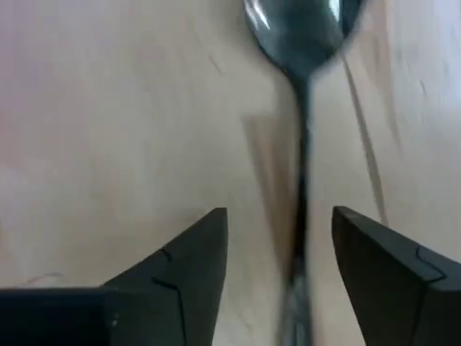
> Give the depth of the dark spoon at pixel [298, 38] relative to the camera. A rough figure will do.
0.12 meters.
> aim check on the dark spoon at pixel [298, 38], tolerance 0.03 meters
True or false?
False
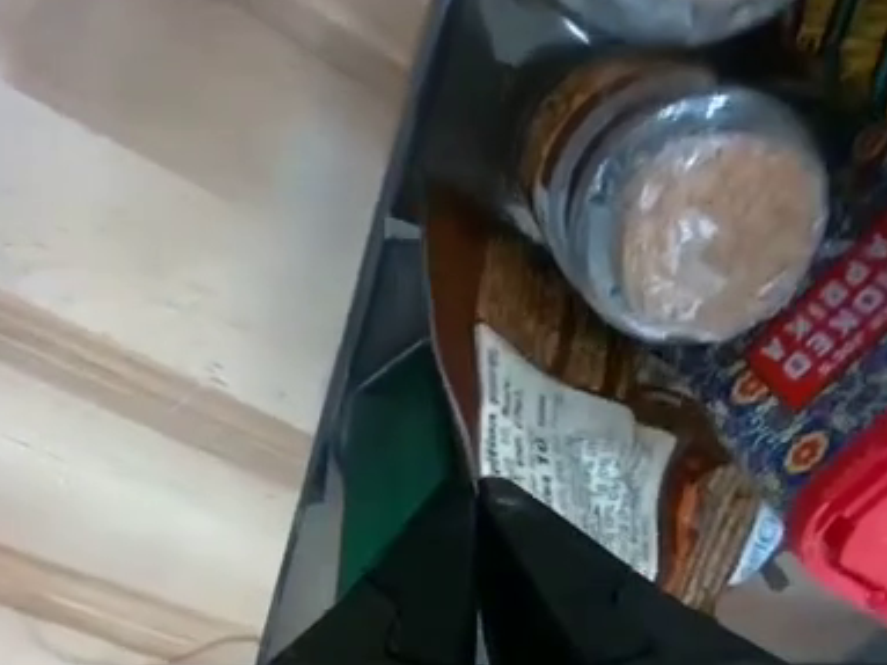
> Give the depth of the jar at pixel [677, 200] relative to the camera. A rough figure will do.
0.10 meters.
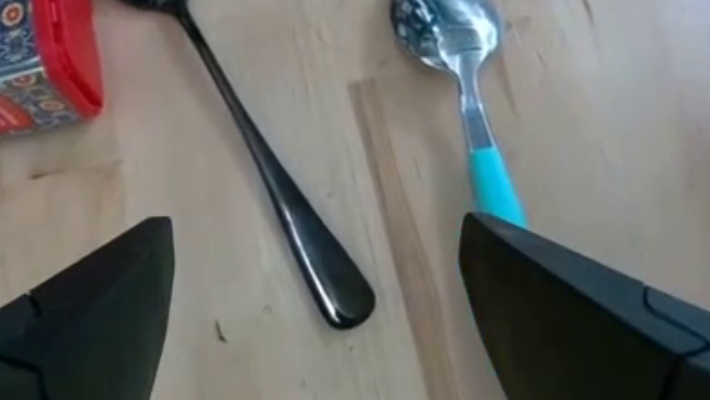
> Give the depth of the spoons at pixel [216, 79] relative to the camera. A rough figure will do.
0.22 meters.
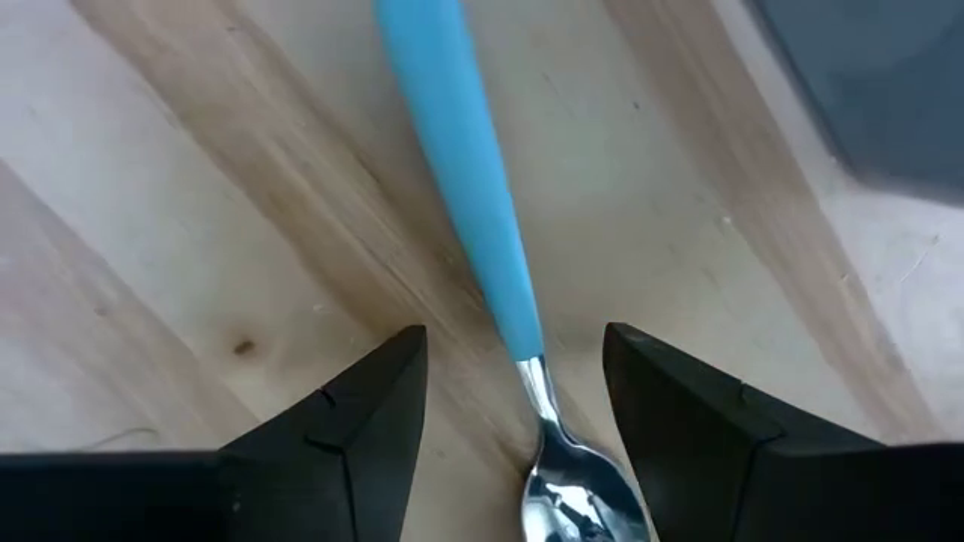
> Give the depth of the blue-handled spoon at pixel [482, 258] relative to the camera. A rough figure will do.
0.10 meters.
